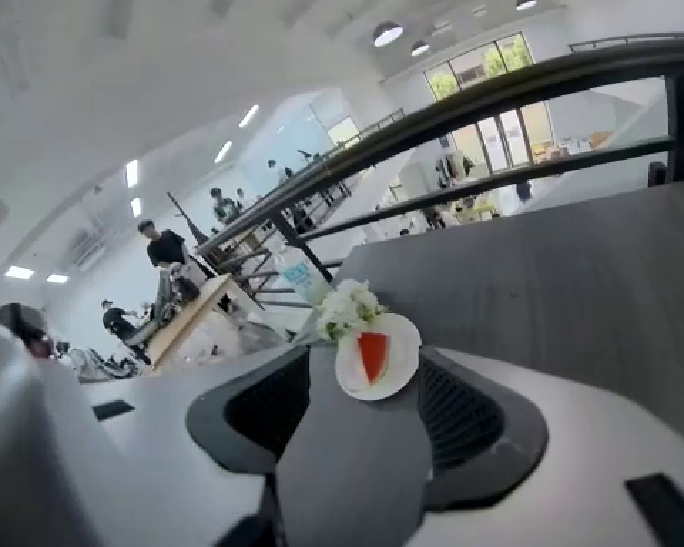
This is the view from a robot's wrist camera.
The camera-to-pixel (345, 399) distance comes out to 0.34 m.
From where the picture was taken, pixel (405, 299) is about 0.42 m away.
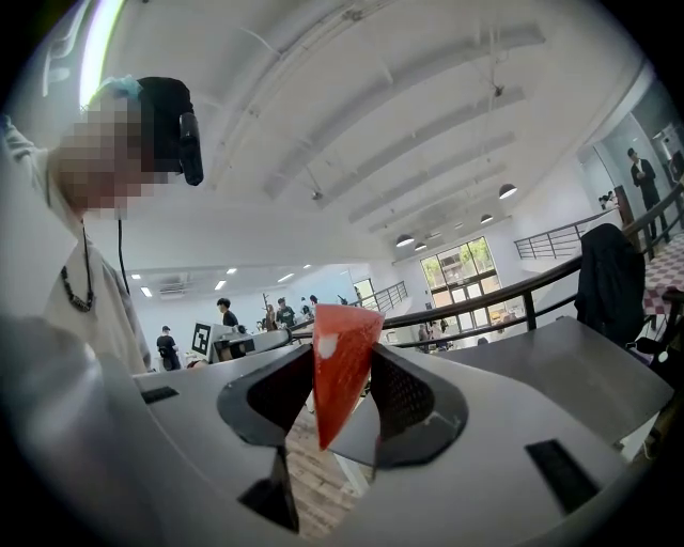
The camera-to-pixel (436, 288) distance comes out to 6.97 m.
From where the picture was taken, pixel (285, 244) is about 3.30 m away.
